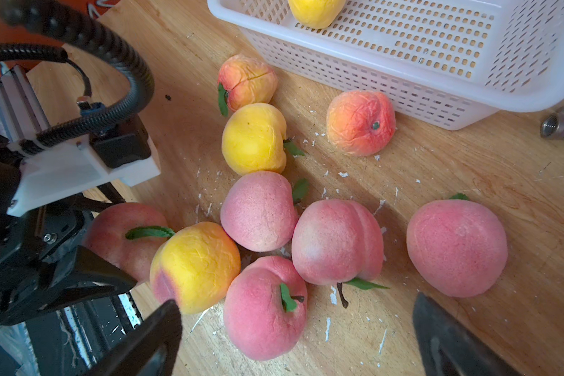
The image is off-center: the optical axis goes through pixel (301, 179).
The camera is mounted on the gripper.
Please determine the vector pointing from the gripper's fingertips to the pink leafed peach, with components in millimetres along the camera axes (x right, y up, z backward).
(-26, -44, -89)
